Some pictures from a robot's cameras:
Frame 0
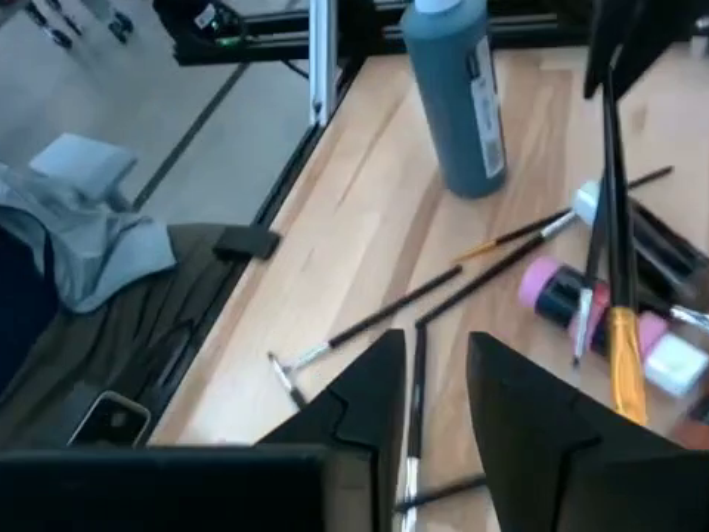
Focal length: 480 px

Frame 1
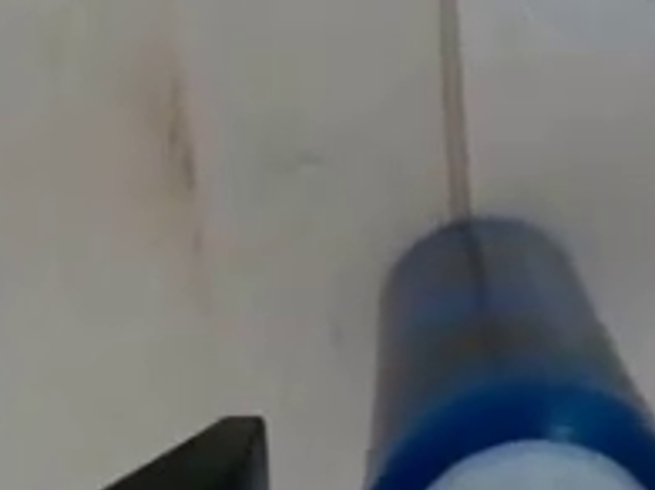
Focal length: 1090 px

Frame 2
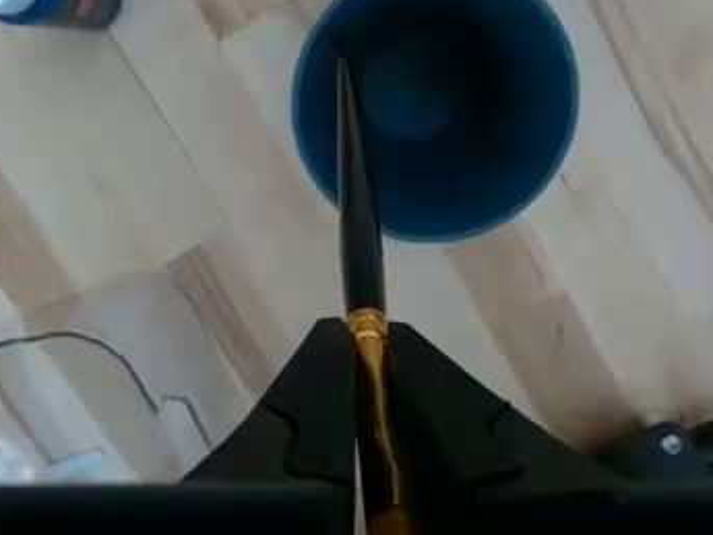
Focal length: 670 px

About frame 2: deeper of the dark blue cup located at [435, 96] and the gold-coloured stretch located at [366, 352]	dark blue cup
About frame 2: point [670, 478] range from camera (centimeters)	35
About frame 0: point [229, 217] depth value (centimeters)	176
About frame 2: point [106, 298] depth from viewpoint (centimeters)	36
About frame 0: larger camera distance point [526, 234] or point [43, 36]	point [43, 36]
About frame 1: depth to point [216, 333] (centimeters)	18
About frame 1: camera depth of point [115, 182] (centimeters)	18
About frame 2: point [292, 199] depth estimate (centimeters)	34
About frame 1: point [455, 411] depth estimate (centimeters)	10
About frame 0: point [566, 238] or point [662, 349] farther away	point [566, 238]
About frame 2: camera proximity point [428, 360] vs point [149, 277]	point [428, 360]
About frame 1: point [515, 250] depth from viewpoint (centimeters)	16
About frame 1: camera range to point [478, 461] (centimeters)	10
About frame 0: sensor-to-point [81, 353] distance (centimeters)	69
